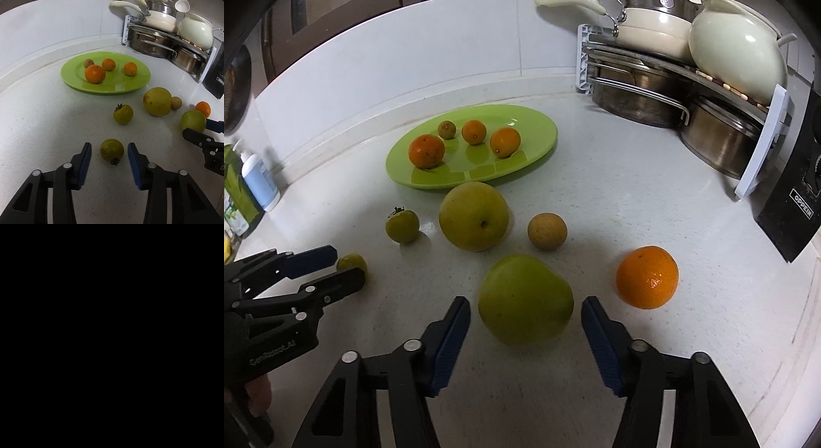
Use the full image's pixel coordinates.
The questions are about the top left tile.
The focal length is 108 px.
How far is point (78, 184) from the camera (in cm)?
6.0
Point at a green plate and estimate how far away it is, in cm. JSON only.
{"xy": [75, 81], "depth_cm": 20.5}
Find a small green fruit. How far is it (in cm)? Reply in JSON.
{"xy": [111, 151], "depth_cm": 11.5}
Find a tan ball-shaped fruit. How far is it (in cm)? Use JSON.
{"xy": [176, 102], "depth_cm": 18.1}
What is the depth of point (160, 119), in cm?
17.6
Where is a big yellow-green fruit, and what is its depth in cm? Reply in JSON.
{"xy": [157, 101], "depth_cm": 15.2}
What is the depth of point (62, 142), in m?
0.140
